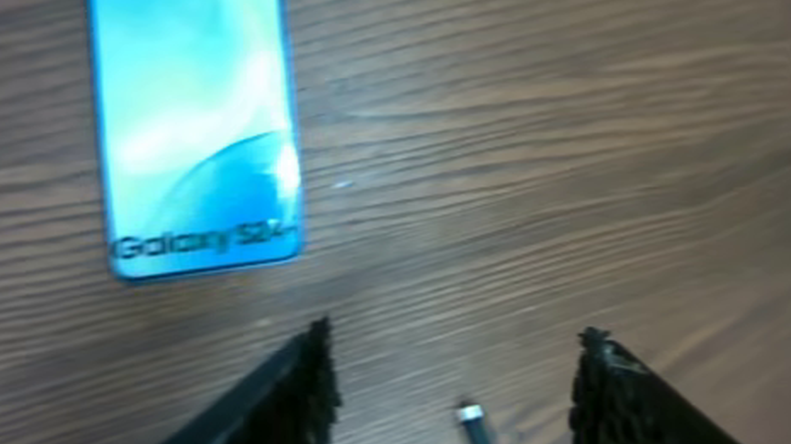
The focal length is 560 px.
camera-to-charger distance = 27.1 centimeters
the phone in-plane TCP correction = 11.1 centimeters to the left, 0.5 centimeters up
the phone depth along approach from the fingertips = 14.6 centimeters
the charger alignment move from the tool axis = 0.6 centimeters to the right, 16.1 centimeters down
